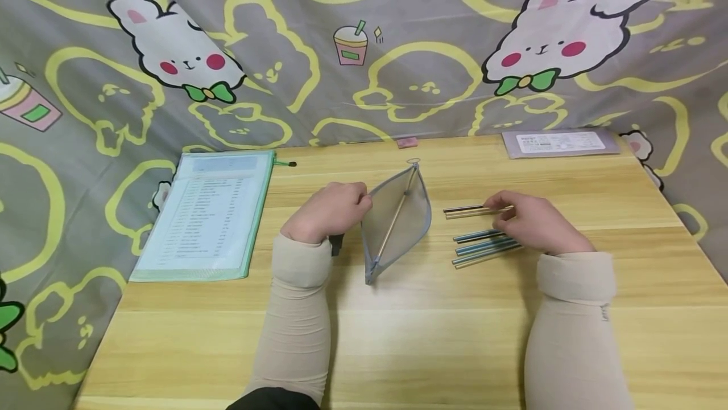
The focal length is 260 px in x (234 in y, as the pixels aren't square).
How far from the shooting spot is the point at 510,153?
56.7 cm

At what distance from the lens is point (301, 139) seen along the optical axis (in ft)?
2.033

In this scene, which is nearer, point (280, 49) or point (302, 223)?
point (302, 223)

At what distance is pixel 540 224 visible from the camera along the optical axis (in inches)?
13.59

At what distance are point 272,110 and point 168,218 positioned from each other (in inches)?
13.30

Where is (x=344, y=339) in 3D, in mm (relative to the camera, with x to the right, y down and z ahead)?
(-31, 231, 415)

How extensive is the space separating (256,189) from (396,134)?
34.1 cm

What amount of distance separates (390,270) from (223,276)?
305 millimetres

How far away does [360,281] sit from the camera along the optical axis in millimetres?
462

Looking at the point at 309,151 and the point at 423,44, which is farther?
the point at 309,151

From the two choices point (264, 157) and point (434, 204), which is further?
point (264, 157)

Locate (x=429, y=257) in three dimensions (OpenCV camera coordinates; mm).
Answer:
(116, 102, 472)

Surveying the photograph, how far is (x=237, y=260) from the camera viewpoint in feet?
1.628

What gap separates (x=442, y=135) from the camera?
23.85 inches

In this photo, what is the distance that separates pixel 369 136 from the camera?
61.3 cm

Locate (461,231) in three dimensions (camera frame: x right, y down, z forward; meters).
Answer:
(0.180, 0.052, 0.489)

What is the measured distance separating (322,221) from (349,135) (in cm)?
35.4

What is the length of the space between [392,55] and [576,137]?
45.0 centimetres

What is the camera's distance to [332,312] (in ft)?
1.447

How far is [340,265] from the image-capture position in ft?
1.590

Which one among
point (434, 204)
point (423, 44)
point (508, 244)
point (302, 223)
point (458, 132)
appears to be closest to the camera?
point (302, 223)

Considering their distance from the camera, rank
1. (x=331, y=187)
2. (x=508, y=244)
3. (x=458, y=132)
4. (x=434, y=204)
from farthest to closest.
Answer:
(x=458, y=132)
(x=434, y=204)
(x=508, y=244)
(x=331, y=187)

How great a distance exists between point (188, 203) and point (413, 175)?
0.485 m
